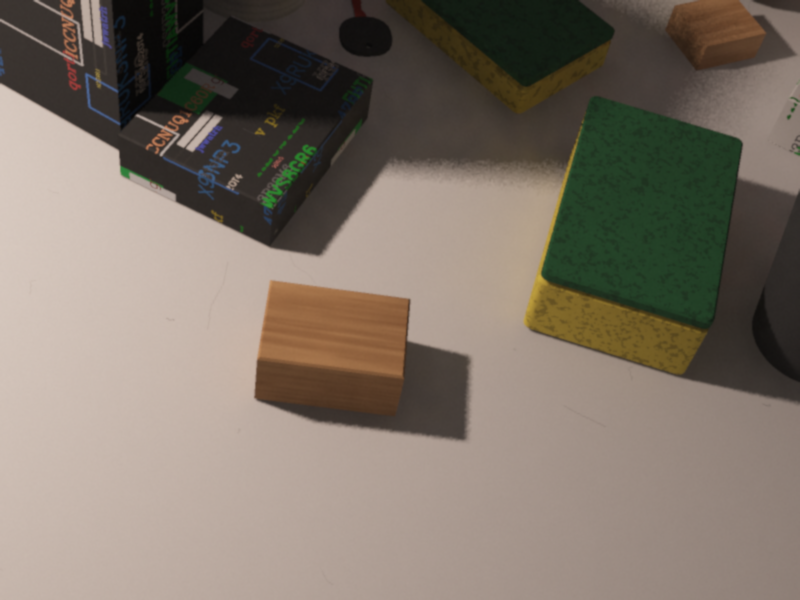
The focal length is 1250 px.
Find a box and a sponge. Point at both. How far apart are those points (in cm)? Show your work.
Box: at (245, 129), depth ≈ 54.2 cm
Sponge: at (638, 236), depth ≈ 51.6 cm
Gap in the image plane ≈ 17.3 cm
Depth gap = 54.2 - 51.6 = 2.6 cm
Total distance = √(gap in the image plane² + depth gap²) = √(17.3² + 2.6²) = 17.5 cm
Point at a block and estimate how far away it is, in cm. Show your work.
Position in the image: (332, 348)
Opposite edges: (260, 339), (405, 357)
Span in the image = √((405 - 260)² + (357 - 339)²) = 146 px
True span ≈ 5.6 cm
Distance from the camera = focal length · true span / span in the image = 1250 · 5.6 / 146 = 47.9 cm
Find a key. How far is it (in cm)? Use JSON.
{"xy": [364, 34], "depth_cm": 62.3}
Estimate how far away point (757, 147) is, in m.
0.616
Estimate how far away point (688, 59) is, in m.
0.648
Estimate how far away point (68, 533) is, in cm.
44.9
